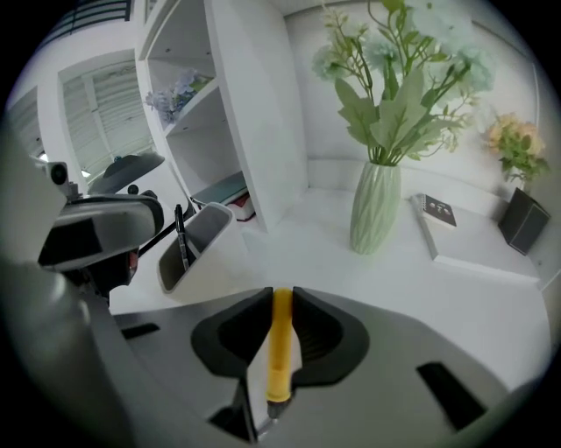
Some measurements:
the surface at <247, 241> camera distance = 24 cm
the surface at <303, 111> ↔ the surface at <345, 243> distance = 33 cm
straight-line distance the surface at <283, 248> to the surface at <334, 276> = 9 cm
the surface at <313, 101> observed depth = 25 cm
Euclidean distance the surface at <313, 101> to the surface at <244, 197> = 29 cm
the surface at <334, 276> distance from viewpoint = 16 cm
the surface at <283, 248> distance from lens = 22 cm
